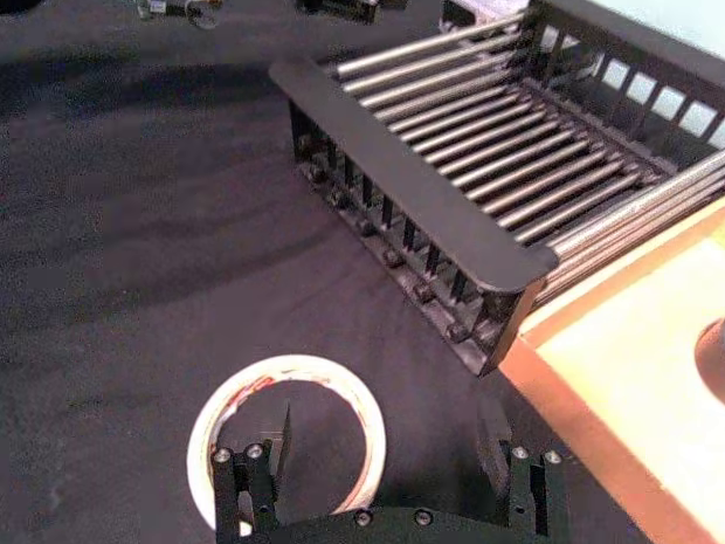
What depth does the camera see the black slatted basket at <423, 199> at?
Answer:
Approx. 21.3 cm.
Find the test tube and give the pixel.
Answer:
Not in frame.
What's the range from the camera to the wide flat white tape roll?
Answer:
Approx. 24.5 cm.
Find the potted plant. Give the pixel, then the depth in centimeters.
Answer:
Not in view.
